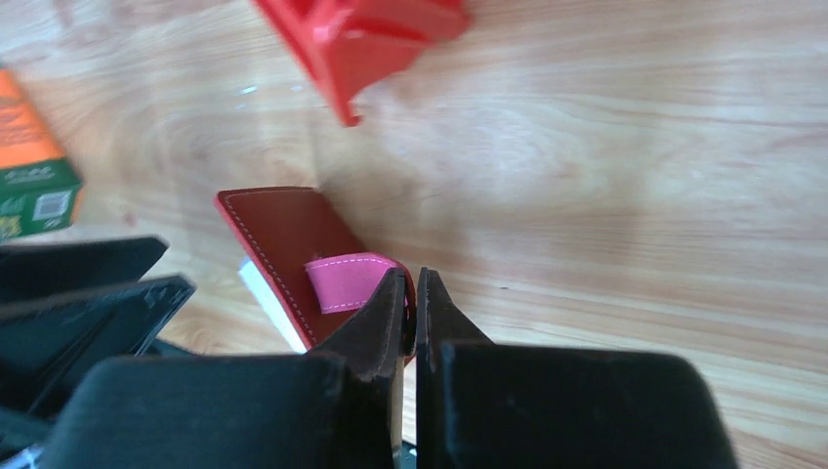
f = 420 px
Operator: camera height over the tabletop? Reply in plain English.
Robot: The lens's height over the tabletop is 17.6 centimetres.
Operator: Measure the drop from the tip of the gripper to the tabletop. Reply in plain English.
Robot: The tool tip's height over the tabletop is 6.1 centimetres.
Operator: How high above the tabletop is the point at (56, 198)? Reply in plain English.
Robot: Measured up from the tabletop, the point at (56, 198) is at 2.0 centimetres.
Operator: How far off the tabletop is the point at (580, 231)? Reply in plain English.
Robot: Measured up from the tabletop, the point at (580, 231) is at 0.0 centimetres.
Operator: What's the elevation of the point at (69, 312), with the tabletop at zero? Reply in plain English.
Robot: Measured up from the tabletop, the point at (69, 312) is at 10.9 centimetres.
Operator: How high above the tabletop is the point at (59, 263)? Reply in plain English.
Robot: Measured up from the tabletop, the point at (59, 263) is at 8.6 centimetres.
